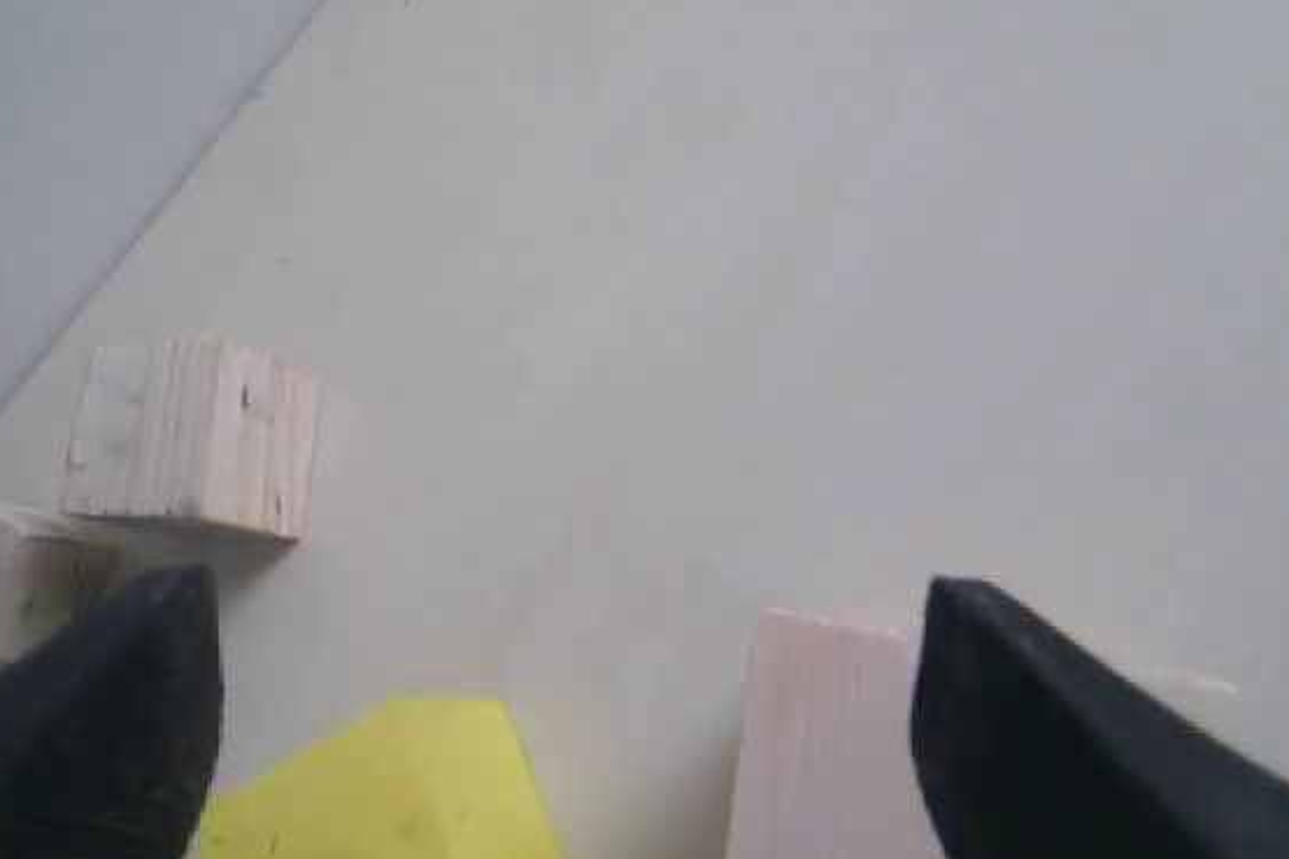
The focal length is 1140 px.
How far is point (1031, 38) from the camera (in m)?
0.311
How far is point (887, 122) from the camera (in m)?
0.320
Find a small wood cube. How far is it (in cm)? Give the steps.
Location: (196, 431)
Endpoints: (77, 420), (315, 447)
Apparent span = √((315 - 77)² + (447 - 420)²) = 240 px
Actual span ≈ 6.8 cm
Distance = focal length · actual span / apparent span = 1140 · 6.8 / 240 = 32.3 cm
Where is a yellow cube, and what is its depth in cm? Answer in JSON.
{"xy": [399, 843], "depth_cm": 24.9}
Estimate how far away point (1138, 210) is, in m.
0.288
